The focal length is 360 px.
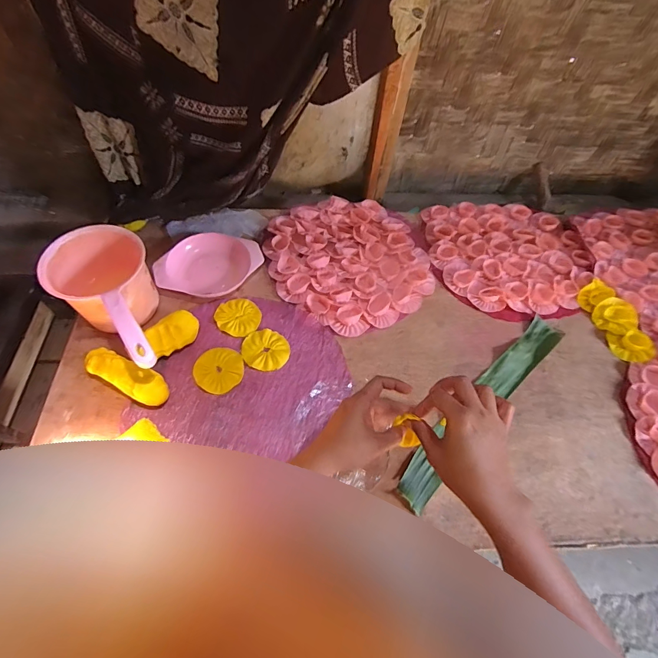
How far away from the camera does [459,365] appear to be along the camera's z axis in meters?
0.630

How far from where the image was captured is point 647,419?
0.580m

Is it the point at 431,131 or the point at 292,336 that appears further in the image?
the point at 431,131

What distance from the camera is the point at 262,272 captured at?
70.1cm

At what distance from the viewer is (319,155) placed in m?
0.845

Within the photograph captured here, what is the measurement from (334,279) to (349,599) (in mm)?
602

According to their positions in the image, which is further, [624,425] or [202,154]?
[202,154]

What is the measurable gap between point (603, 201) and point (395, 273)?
0.800 metres

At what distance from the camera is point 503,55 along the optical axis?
2.341ft

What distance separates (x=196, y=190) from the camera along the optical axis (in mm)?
731

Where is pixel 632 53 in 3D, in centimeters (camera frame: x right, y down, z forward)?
(59.6, -54.1, 71.1)

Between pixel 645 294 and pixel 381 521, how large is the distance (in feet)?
2.292

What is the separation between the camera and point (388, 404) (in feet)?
1.451

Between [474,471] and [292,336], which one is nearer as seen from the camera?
[474,471]

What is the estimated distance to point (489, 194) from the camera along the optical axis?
100.7 centimetres

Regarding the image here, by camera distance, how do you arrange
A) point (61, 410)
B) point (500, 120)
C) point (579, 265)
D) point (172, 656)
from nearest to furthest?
point (61, 410), point (172, 656), point (579, 265), point (500, 120)

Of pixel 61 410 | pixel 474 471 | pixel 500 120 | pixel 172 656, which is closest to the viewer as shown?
pixel 474 471

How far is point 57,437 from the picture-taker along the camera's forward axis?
1.692 ft

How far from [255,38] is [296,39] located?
2.55 inches

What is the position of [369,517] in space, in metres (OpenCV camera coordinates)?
(0.084, 0.387, 0.743)

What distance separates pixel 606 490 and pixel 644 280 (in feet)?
1.497

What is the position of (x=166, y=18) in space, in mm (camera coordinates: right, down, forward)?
(-233, -445, 520)

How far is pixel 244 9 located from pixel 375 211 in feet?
1.315
